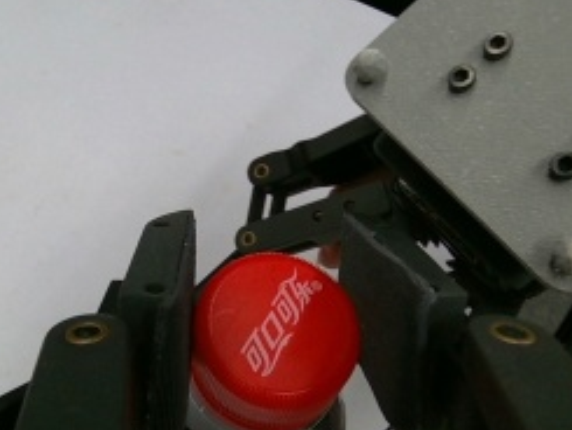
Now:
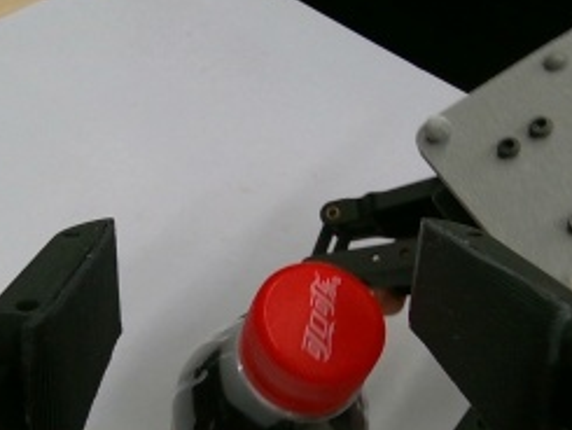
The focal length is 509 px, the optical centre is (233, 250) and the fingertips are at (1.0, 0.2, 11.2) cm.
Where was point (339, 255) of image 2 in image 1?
[277, 220]
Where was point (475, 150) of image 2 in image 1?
[420, 87]
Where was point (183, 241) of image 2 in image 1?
[117, 218]
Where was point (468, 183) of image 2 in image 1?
[417, 131]
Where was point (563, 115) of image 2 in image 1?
[524, 27]
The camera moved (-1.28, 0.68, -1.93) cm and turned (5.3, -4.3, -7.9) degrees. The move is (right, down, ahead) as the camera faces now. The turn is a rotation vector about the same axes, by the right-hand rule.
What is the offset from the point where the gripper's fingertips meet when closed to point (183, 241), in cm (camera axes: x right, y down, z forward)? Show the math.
Same point in image 1: (117, 218)
Lens distortion: small
Without the rotation = (117, 218) rotated by (-5.3, 4.3, 7.9) degrees = (159, 252)
Parallax in x = 159 - 183 = -24 px
Pixels from centre = 159 - 233 = -74 px
Depth = (focal length * move right - pixels from centre * move ahead) / parallax = (509 * (-1.28) - (-74) * (-1.93)) / (-24) = (-651.52 - 142.82) / (-24) = -794.34 / (-24) = 33.1 cm
Right of the camera = (x - centre x) * depth / focal length = (183 - 233) * 33.1 / 509 = -3.3 cm
Down from the camera = (y - centre y) * depth / focal length = (241 - 250) * 33.1 / 509 = -0.6 cm
Offset = (right, down, depth) - fingertips = (-3.3, -0.6, 33.1) - (1.0, 0.2, 11.2) = (-4.3, -0.8, 21.9) cm
Between the fingers? no
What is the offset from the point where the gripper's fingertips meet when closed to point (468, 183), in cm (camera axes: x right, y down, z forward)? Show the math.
Same point in image 1: (417, 131)
Lens distortion: small
Without the rotation = (417, 131) rotated by (-5.3, 4.3, 7.9) degrees = (470, 206)
Parallax in y = 206 - 183 = 23 px
Pixels from centre = 206 - 250 = -44 px
Depth = (focal length * move down - pixels from centre * move ahead) / parallax = (509 * 0.68 - (-44) * (-1.93)) / 23 = (346.12 - 84.92) / 23 = 261.2 / 23 = 11.4 cm
Right of the camera = (x - centre x) * depth / focal length = (468 - 233) * 11.4 / 509 = 5.3 cm
Down from the camera = (y - centre y) * depth / focal length = (183 - 250) * 11.4 / 509 = -1.5 cm
Offset = (right, down, depth) - fingertips = (5.3, -1.5, 11.4) - (1.0, 0.2, 11.2) = (4.3, -1.7, 0.2) cm
Between the fingers? maybe
